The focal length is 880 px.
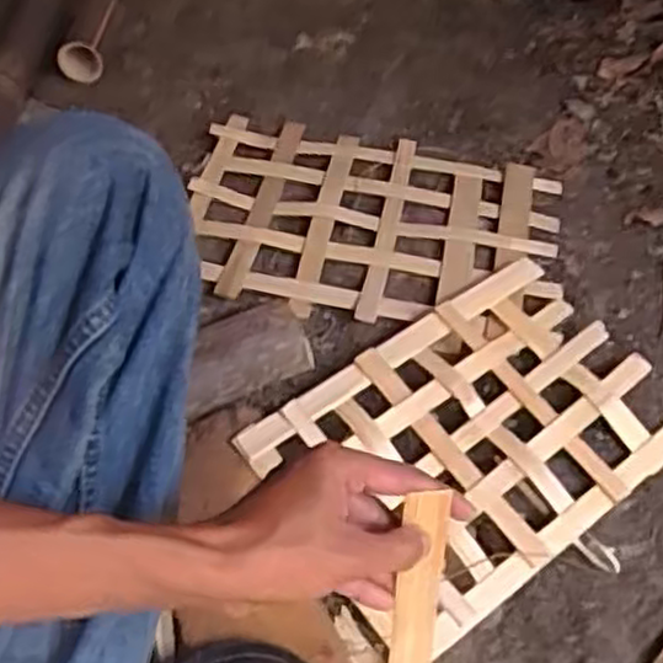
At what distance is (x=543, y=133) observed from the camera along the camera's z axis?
105.7cm

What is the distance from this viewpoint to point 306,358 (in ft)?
2.662

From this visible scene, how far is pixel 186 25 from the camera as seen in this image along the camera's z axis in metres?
1.173

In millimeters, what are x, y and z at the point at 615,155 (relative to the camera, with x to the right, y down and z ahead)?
(330, -206, 1046)

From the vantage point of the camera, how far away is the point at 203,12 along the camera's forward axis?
1.166m

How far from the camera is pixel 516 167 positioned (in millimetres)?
994

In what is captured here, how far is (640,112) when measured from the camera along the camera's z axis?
3.620 ft

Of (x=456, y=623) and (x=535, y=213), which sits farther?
(x=535, y=213)

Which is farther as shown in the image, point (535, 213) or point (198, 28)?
point (198, 28)

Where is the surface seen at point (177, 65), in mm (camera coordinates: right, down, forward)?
(-194, -334, 1080)

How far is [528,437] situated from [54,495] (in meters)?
0.467

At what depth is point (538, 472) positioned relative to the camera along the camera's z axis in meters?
0.757

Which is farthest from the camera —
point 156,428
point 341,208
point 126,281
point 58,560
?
point 341,208

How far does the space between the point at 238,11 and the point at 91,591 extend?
0.953 m

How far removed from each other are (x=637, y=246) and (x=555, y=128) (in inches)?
8.12

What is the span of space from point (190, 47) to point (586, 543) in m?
0.779

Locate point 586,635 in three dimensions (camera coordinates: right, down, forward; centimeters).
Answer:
(19.6, 23.5, 70.6)

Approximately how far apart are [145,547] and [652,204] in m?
0.770

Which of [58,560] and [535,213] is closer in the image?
[58,560]

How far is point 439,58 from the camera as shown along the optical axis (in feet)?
3.820

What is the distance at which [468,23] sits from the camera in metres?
1.226

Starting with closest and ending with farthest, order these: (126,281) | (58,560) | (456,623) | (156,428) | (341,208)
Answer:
(58,560) < (126,281) < (156,428) < (456,623) < (341,208)

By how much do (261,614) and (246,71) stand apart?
704 millimetres
